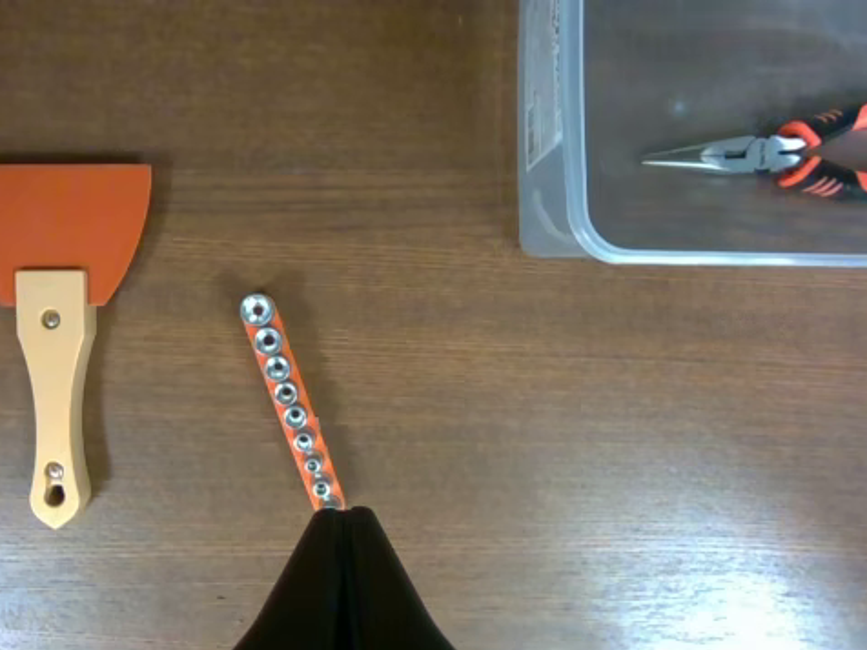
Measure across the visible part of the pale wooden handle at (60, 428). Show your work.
Real span ≈ 12.5 cm
Opposite edges: (54, 272), (65, 523)
Apparent span = √((65 − 54)² + (523 − 272)²) = 251 px
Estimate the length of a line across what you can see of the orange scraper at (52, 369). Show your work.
Real span ≈ 18.0 cm
Opposite edges: (52, 166), (52, 527)
Apparent span = 527 − 166 = 361 px
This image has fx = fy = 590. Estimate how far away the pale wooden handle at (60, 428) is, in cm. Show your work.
Distance from the camera = focal length × real span ÷ apparent span = 590 × 12.5 ÷ 251 = 29.4 cm
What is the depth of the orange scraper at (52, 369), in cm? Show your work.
Distance from the camera = focal length × real span ÷ apparent span = 590 × 18.0 ÷ 361 = 29.4 cm
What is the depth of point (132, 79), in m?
0.307
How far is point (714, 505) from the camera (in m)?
0.320
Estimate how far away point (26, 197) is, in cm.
29.3
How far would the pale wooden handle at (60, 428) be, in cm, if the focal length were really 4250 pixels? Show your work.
Distance from the camera = focal length × real span ÷ apparent span = 4250 × 12.5 ÷ 251 = 211.7 cm
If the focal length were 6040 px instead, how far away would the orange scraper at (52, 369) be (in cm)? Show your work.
Distance from the camera = focal length × real span ÷ apparent span = 6040 × 18.0 ÷ 361 = 301.2 cm
